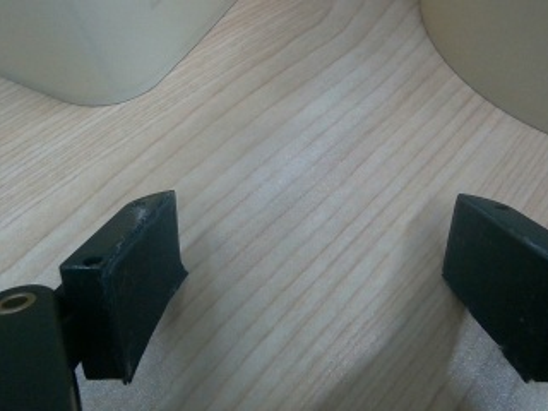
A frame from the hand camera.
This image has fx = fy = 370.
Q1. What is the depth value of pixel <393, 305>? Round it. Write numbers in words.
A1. Four inches.

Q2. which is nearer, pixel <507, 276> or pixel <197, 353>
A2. Pixel <507, 276>.

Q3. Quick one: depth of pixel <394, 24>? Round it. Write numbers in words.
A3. Six inches.

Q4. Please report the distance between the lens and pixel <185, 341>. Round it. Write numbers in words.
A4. Four inches.

